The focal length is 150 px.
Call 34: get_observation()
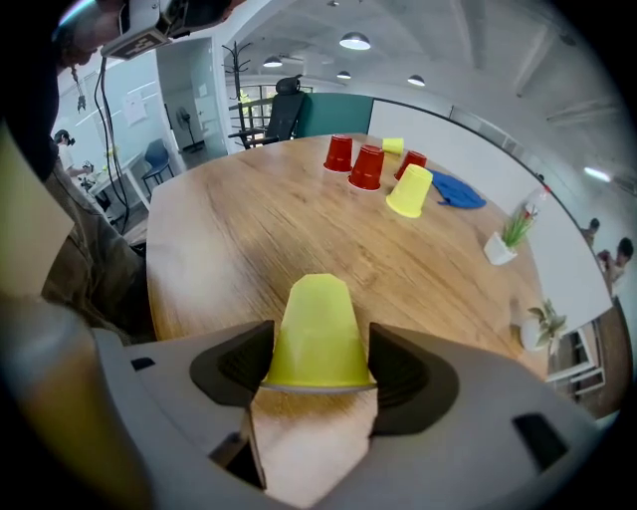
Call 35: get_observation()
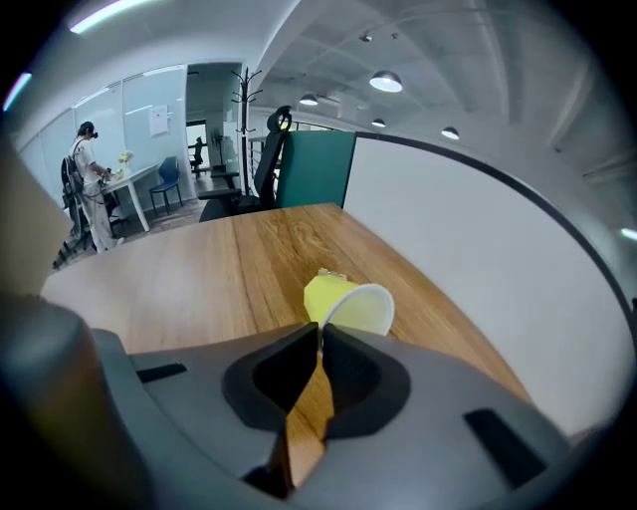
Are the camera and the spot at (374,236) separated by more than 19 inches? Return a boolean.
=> false
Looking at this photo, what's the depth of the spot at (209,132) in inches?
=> Around 107.2 inches.
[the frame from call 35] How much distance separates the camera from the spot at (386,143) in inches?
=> Around 9.9 inches.
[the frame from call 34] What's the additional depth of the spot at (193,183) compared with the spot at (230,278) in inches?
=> Around 5.0 inches deeper.
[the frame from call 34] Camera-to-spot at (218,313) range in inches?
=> About 4.9 inches from the camera.
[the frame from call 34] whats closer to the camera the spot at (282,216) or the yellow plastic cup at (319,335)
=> That's the yellow plastic cup at (319,335).
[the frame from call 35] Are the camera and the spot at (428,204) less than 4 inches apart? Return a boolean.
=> false
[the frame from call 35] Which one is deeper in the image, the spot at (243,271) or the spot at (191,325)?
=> The farther one is the spot at (243,271).
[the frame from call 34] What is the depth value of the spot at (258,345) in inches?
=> The spot at (258,345) sits about 2.7 inches away.
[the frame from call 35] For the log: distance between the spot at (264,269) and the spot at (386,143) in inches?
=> 13.1 inches or so.
